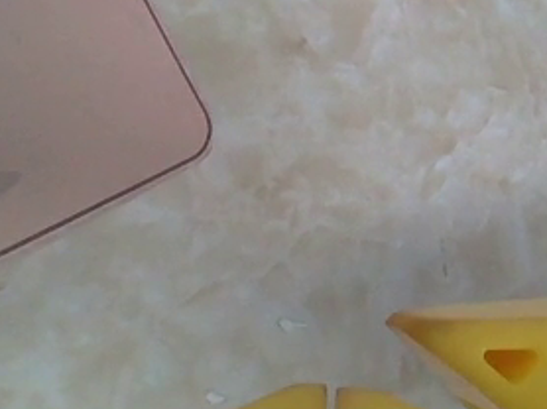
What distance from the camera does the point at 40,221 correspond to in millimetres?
244

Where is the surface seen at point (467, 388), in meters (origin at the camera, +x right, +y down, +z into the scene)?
(0.026, 0.025, 0.105)

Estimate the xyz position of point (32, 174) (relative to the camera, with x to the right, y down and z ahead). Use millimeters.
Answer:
(-75, -10, 246)

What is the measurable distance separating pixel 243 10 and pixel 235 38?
1.8 cm

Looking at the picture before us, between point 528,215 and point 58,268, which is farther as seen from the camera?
point 528,215

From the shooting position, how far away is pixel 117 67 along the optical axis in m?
0.27

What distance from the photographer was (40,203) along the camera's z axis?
0.805ft

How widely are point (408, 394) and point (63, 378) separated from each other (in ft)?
0.60

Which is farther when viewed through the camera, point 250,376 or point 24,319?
point 250,376

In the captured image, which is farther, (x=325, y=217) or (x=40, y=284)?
(x=325, y=217)

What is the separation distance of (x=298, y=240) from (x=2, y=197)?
18.7 centimetres

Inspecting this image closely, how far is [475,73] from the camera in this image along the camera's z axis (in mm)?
505

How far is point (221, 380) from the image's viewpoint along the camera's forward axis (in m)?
0.36

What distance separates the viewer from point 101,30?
0.27m

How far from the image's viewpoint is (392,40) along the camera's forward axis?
1.539 ft

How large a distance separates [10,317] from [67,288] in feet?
0.08

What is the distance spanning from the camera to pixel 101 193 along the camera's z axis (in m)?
0.26
